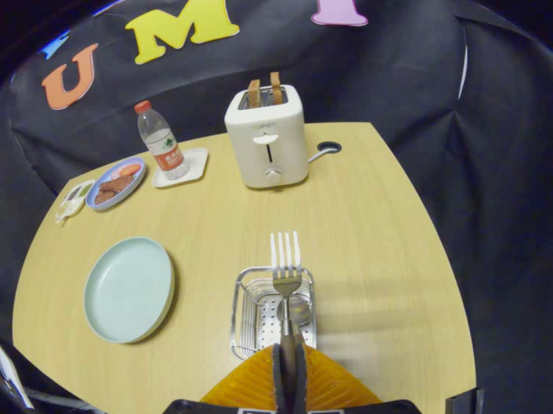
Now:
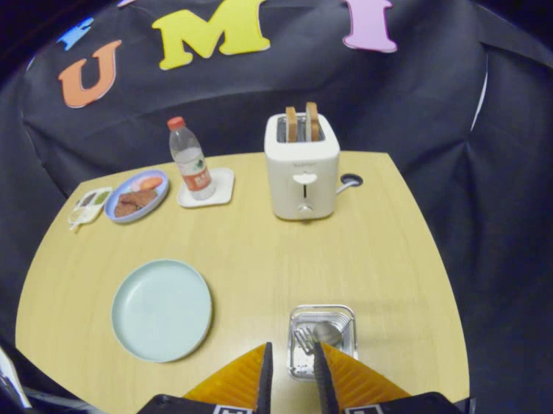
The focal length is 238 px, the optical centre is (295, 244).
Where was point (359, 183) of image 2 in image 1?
[337, 149]
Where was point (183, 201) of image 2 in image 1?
[157, 182]
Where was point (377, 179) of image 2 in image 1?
[357, 145]
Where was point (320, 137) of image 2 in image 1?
[283, 100]
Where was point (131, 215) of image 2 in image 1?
[109, 201]
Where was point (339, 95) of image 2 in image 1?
[315, 71]
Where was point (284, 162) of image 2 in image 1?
[243, 125]
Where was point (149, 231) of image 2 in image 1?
[125, 215]
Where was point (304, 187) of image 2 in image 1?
[268, 150]
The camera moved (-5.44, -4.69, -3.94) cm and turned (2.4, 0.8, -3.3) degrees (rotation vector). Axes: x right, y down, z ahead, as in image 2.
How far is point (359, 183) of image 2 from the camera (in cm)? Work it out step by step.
In image 1: (337, 149)
Lens distortion: too large to triangulate
Depth ≈ 54.5 cm
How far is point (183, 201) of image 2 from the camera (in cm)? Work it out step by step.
In image 1: (157, 182)
Lens distortion: too large to triangulate
Depth ≈ 52.3 cm
